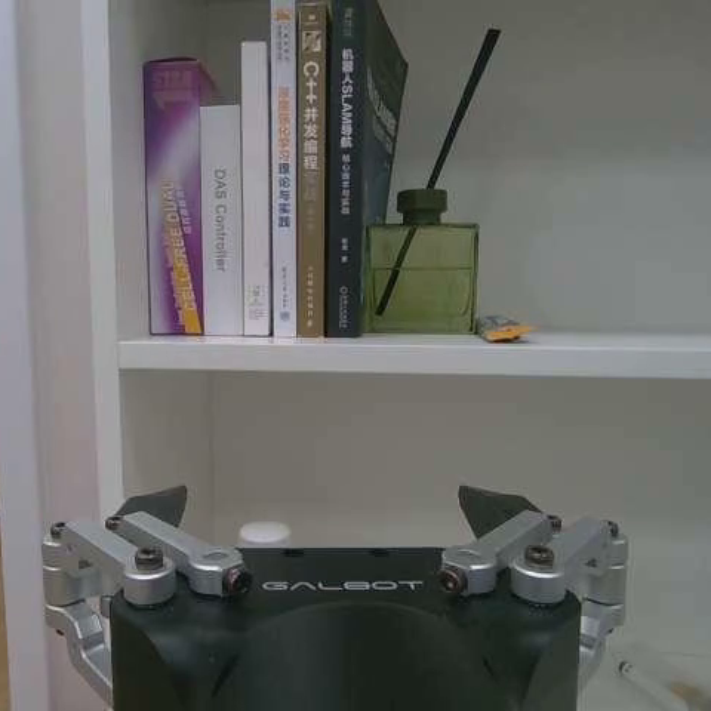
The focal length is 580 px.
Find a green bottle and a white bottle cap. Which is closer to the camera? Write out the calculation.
Green bottle: at (428, 296), depth ≈ 47.1 cm
White bottle cap: at (259, 533), depth ≈ 42.4 cm
Comparison: 42.4 < 47.1
Answer: white bottle cap
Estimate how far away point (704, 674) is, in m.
0.58
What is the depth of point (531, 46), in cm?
55.4
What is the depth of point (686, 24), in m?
0.54
